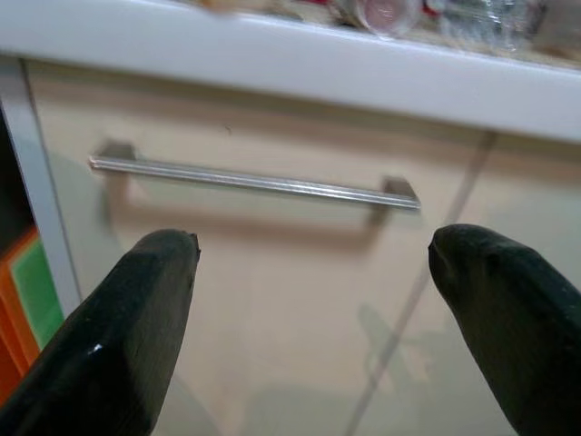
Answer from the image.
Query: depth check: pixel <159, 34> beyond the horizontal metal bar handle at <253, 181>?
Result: nope
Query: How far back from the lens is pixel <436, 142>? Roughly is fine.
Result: 24 cm
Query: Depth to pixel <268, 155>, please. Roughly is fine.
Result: 24 cm
